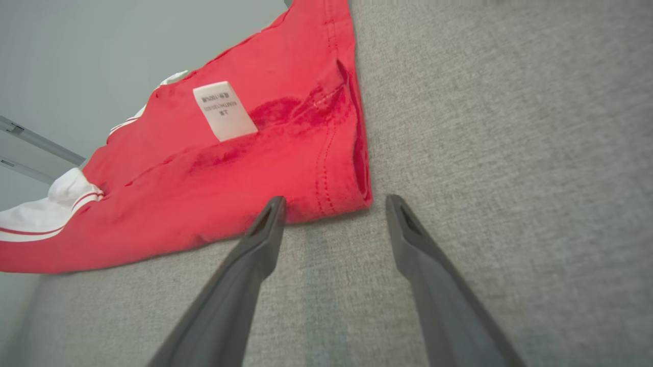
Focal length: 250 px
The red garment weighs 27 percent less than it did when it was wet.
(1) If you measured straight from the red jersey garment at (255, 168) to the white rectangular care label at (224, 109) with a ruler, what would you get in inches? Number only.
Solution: 1.4
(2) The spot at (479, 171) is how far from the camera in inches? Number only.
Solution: 3.5
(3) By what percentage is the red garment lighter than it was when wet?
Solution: 27 percent
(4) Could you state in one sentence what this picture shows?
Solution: The picture shows a pair of dark gripper fingers positioned near the edge of a red garment that is lying on a grey textured surface.
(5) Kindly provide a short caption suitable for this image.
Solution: A robotic gripper near a red garment on a grey surface.
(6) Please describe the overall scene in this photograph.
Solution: A red garment with white striped trim lies on a grey, fabric-like surface, with a white label visible on it. Two dark gripper fingers extend into view from the bottom of the image, near the garment's edge.
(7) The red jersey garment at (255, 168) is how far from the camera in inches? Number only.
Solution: 5.3
